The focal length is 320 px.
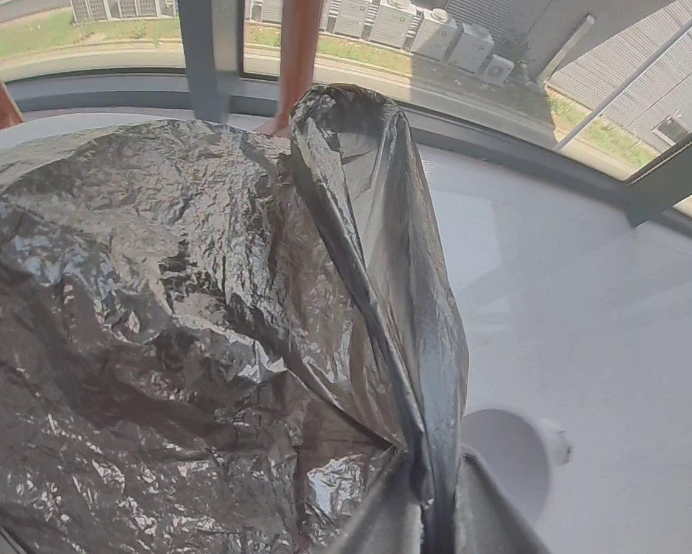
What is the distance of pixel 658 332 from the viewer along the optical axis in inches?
30.55

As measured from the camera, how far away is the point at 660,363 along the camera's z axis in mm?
729

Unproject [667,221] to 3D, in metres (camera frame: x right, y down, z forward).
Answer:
(1.475, -0.287, 0.993)

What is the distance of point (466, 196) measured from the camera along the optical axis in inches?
31.12

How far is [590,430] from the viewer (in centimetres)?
61.2

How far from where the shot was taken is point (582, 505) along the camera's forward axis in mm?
535

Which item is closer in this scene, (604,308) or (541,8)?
(541,8)

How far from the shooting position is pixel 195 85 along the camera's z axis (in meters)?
0.582

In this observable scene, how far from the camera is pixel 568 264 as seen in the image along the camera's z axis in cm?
78.5

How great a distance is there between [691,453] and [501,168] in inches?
50.83

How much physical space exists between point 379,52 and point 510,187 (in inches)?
20.66

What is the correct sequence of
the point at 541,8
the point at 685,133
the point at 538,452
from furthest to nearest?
the point at 685,133 → the point at 541,8 → the point at 538,452

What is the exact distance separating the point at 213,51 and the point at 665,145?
1.401 m

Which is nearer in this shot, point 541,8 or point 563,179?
point 541,8

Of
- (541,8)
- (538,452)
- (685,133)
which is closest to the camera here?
(538,452)

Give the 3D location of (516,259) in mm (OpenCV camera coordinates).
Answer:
(441, -50, 751)

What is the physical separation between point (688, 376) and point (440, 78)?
1.410m

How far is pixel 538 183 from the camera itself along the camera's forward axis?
2.872 feet

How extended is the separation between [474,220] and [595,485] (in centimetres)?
78.4

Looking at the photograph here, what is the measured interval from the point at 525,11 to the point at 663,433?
4.306ft

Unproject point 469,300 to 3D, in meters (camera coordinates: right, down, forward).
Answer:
(0.277, 0.053, 0.683)

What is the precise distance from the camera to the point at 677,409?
676mm

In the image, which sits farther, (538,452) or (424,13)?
(424,13)
